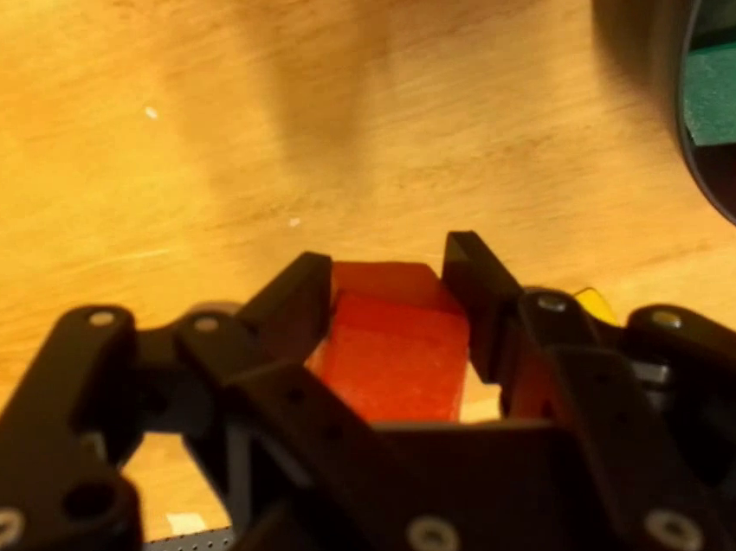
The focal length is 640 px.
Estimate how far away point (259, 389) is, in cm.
9.1
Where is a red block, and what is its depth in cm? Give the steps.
Pixel: (400, 362)
Edge pixels: (324, 340), (468, 344)
Size in the image = √((468 − 324)² + (344 − 340)²) = 144 px
True size ≈ 3.2 cm
Depth = focal length × true size / size in the image = 640 × 3.2 / 144 = 14.2 cm
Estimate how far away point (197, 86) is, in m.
0.240
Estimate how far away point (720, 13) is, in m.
0.200
